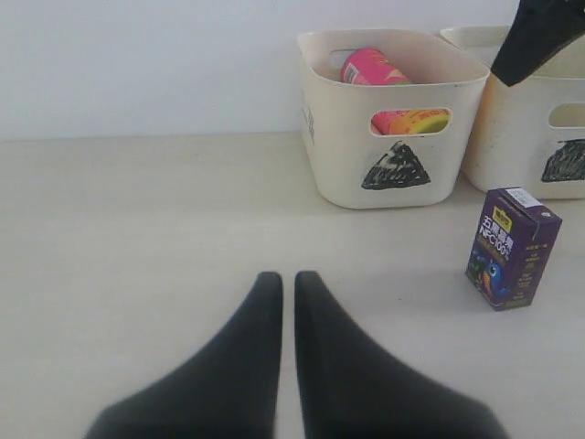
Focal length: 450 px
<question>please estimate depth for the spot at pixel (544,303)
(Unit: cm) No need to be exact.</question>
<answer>38 cm.</answer>
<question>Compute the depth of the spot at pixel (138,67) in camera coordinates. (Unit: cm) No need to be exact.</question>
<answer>63 cm.</answer>
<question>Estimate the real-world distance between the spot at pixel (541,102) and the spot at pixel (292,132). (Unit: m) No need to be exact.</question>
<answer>0.35 m.</answer>
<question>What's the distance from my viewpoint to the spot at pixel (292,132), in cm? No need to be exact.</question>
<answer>70 cm.</answer>
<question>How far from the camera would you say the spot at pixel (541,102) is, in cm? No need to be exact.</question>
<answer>44 cm.</answer>
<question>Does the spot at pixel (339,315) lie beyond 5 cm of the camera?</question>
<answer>Yes.</answer>
